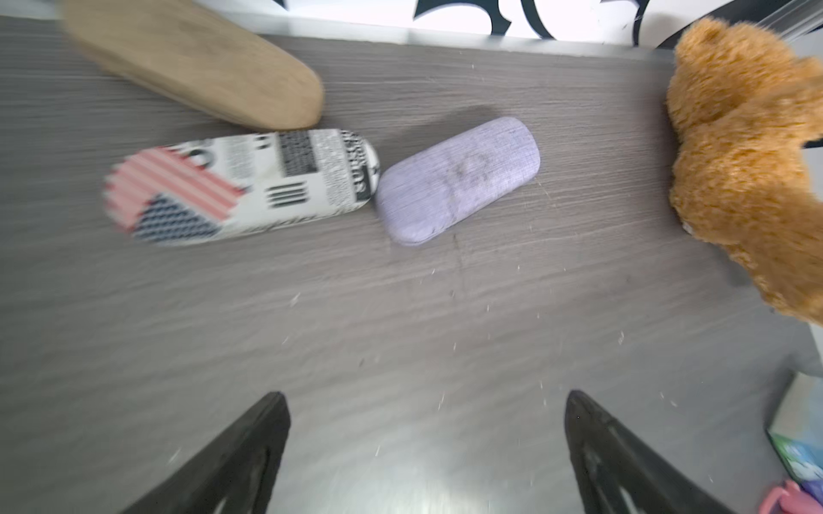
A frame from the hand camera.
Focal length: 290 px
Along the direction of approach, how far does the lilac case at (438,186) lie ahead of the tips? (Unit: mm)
152 mm.
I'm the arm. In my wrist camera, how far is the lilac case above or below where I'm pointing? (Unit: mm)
Up by 28 mm.
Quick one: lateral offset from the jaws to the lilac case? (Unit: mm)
Right by 15 mm.
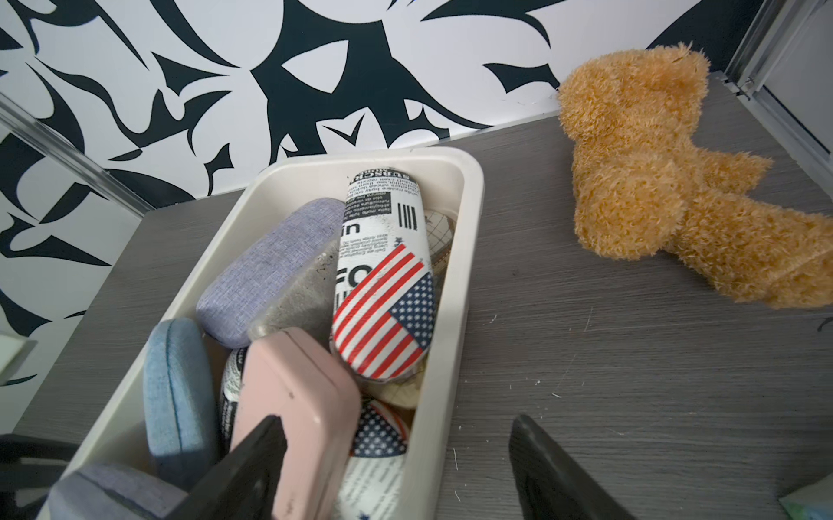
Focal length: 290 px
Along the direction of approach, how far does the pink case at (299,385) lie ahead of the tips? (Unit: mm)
43 mm.
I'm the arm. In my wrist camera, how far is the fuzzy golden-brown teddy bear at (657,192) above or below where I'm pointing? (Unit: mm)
Up by 42 mm.
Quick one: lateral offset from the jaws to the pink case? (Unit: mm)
Left by 52 mm.
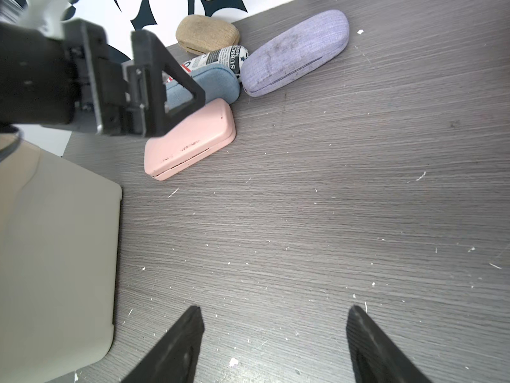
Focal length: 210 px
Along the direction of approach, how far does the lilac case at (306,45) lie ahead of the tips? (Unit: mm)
267 mm.
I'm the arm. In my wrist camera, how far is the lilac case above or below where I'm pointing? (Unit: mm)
Up by 124 mm.
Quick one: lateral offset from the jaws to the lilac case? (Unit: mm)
Right by 35 mm.
